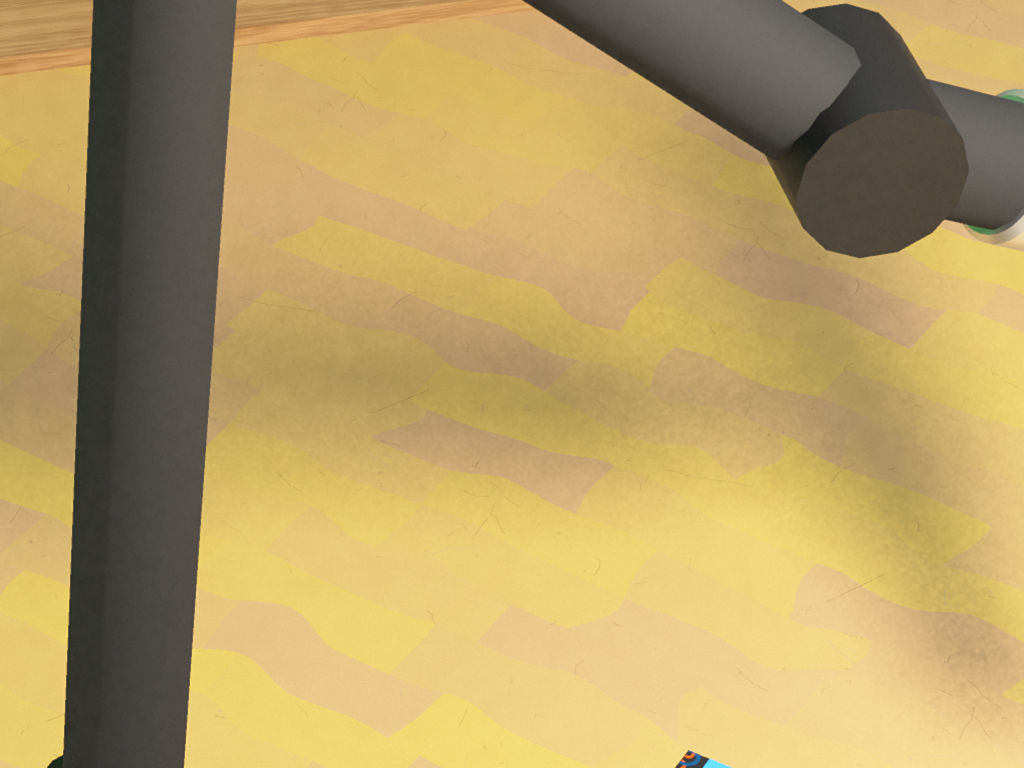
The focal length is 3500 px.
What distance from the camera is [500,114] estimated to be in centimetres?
208.8

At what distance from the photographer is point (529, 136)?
6.791ft

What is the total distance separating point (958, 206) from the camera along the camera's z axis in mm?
1288

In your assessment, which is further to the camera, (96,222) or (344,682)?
(344,682)

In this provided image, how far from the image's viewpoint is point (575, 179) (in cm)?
203.6

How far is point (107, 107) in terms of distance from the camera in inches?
47.56

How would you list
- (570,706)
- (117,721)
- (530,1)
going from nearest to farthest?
1. (530,1)
2. (117,721)
3. (570,706)

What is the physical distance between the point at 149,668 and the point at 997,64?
0.93 metres

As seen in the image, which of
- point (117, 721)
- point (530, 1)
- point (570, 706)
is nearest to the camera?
point (530, 1)

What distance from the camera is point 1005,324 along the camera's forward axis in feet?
6.33

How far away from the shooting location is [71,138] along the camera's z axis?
6.792 ft

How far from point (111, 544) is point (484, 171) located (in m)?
0.76

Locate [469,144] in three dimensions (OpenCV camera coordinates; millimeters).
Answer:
(-25, -141, 2064)

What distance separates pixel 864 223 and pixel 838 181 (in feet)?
0.08

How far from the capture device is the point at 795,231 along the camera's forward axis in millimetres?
1995

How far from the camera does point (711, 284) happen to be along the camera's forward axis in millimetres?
1957

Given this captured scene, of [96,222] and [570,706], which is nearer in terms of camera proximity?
[96,222]

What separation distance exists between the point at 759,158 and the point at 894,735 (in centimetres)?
48.0

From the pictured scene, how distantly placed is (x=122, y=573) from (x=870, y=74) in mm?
340

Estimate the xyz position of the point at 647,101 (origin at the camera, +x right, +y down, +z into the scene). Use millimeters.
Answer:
(81, -169, 2098)

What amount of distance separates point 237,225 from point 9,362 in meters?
0.17

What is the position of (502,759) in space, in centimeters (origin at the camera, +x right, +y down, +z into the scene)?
(-0.5, 17.9, 166.8)

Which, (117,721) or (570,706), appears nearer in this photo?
(117,721)
